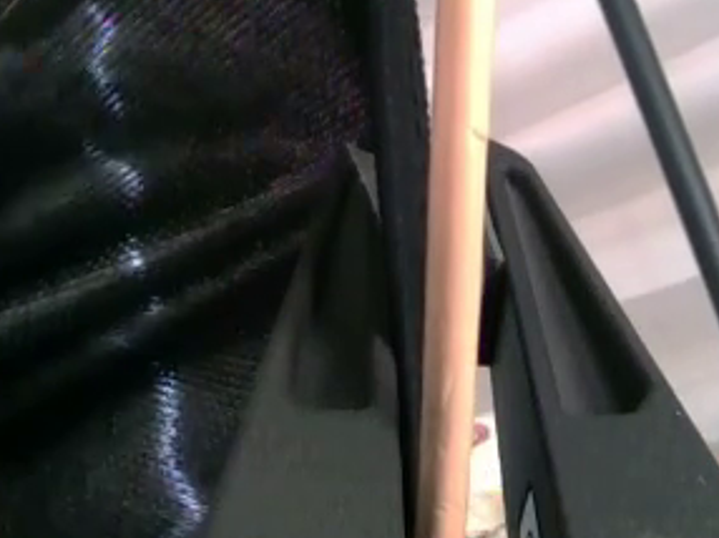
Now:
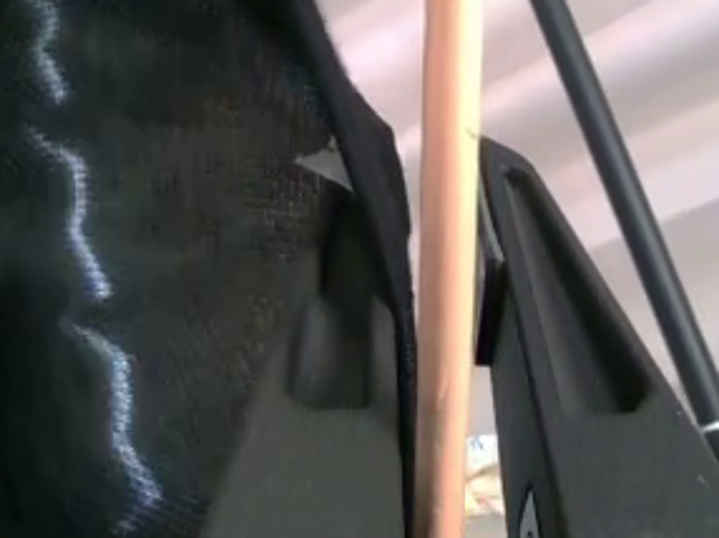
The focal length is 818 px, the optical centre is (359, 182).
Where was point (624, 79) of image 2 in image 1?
[705, 110]
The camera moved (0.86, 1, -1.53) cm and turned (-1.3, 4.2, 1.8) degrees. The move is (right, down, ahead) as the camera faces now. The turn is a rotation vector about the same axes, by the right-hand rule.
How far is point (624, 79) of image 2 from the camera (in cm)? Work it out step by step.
Same point in image 1: (705, 110)
Lens distortion: small
With the camera's turn undone = (705, 110) rotated by (1.3, -4.2, -1.8) degrees = (634, 84)
Disparity in x = 634 - 624 = 10 px
Pixels from centre = 634 - 359 = 275 px
Depth = (focal length × move right - pixels from centre × move ahead) / disparity = (818 × 0.86 - 275 × (-1.53)) / 10 = (703.48 - (-420.75)) / 10 = 1124.23 / 10 = 112.4 cm
